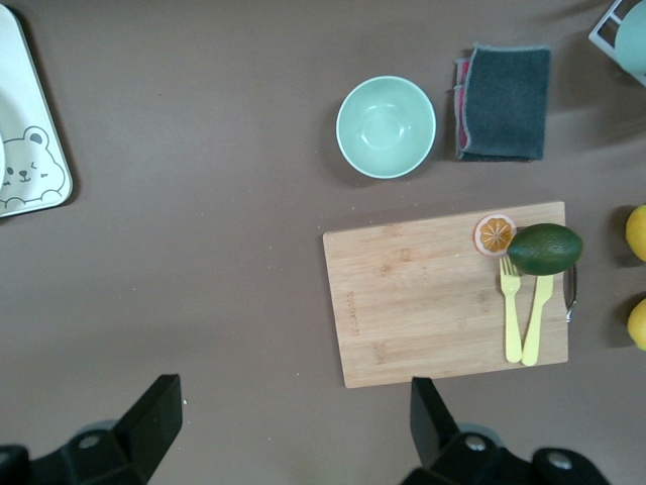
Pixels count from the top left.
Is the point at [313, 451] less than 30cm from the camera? Nope
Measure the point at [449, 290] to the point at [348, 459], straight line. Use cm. 32.4cm or so.
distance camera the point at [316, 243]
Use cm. Somewhere near 56.0cm.
